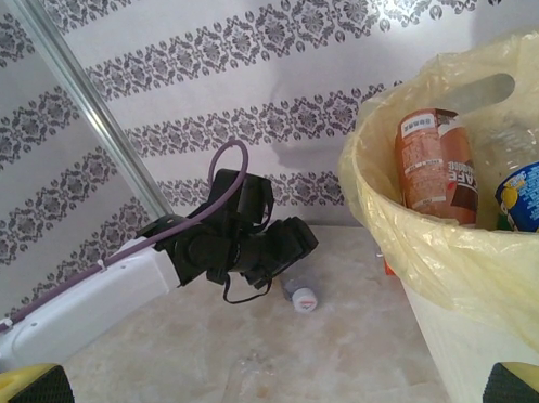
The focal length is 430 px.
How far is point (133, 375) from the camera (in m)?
0.66
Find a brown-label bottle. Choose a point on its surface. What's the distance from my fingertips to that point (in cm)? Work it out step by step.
Where the fingertips would meet: pixel (279, 384), depth ≈ 9.3 cm
Brown-label bottle: pixel (432, 145), depth ≈ 33.3 cm
Ahead = object depth − fingertip depth = 33.3 − 9.3 = 24.0 cm
Right of the fingertips ≈ 12.1 cm
Down from the fingertips ≈ -9.6 cm
Distance = √(ahead² + right² + down²) = √(24.0² + 12.1² + (-9.6)²) = 28.5 cm
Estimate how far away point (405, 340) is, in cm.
52.5
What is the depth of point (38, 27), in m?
0.75
